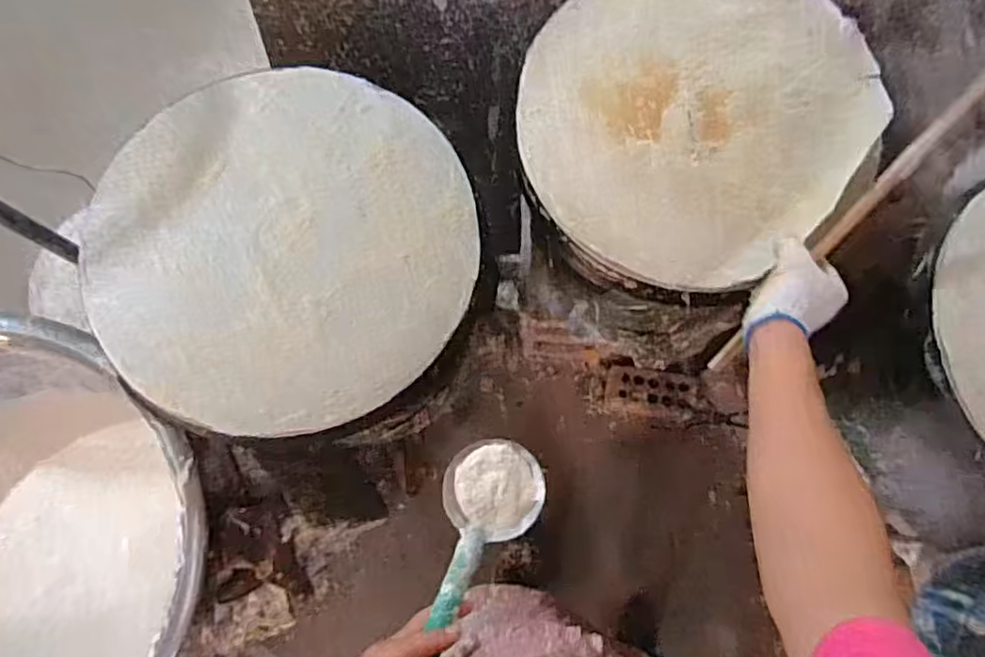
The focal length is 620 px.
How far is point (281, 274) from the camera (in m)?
0.566
